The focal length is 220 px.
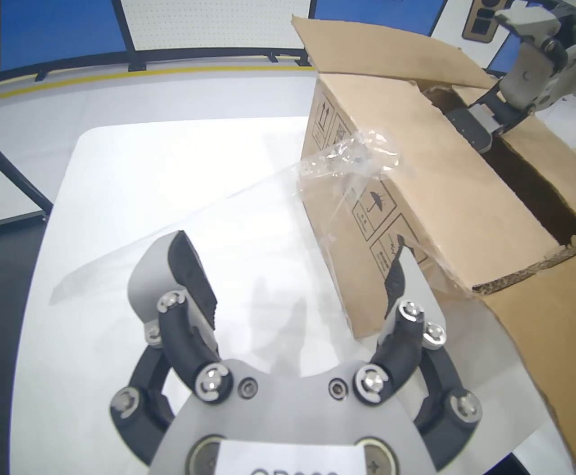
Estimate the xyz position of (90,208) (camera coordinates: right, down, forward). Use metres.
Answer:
(-0.275, -0.039, 0.276)

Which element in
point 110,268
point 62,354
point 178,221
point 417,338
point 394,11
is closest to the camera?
point 417,338

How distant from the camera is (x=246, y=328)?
0.738 ft

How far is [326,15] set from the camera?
1789mm

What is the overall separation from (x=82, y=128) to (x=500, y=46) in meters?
4.669

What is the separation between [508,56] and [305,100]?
136.38 inches

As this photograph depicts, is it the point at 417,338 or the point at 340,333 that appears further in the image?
the point at 340,333

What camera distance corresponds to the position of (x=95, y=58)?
151.3 centimetres

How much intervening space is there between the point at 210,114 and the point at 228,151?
1363mm

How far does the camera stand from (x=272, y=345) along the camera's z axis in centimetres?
22.0

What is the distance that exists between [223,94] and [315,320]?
1879mm

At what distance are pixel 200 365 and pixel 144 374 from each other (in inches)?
0.80

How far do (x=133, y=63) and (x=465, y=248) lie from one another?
2.507 m

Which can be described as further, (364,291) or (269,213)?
(269,213)

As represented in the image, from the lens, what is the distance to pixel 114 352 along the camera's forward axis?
196mm

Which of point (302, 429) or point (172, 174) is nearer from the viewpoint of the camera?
point (302, 429)

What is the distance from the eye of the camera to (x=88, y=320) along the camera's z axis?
0.207 metres

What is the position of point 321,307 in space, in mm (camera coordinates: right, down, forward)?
(33, 81, 248)

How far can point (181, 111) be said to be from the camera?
142.5 centimetres

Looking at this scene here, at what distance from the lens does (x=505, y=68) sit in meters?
2.804

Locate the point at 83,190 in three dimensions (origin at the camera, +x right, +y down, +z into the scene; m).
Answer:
(-0.301, -0.068, 0.290)

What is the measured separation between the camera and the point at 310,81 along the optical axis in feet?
6.165

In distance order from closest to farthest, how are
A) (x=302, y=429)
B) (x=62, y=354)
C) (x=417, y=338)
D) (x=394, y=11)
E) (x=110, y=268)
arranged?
(x=302, y=429) < (x=417, y=338) < (x=62, y=354) < (x=110, y=268) < (x=394, y=11)
